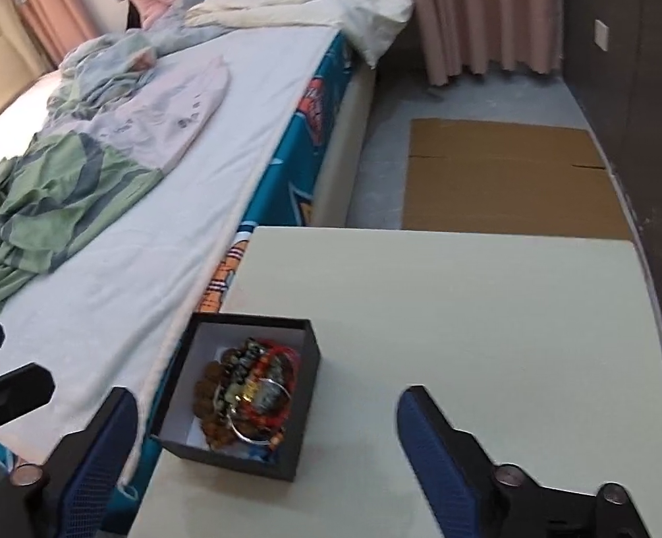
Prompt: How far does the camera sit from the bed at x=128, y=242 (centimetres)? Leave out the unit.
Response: 50

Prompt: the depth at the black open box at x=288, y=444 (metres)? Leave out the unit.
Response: 0.27

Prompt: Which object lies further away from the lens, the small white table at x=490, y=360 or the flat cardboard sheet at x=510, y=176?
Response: flat cardboard sheet

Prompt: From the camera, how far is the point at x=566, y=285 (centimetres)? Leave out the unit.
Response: 35

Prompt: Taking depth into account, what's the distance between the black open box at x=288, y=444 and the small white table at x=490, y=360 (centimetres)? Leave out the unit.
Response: 18

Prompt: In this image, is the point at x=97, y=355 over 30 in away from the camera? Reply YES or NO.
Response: NO

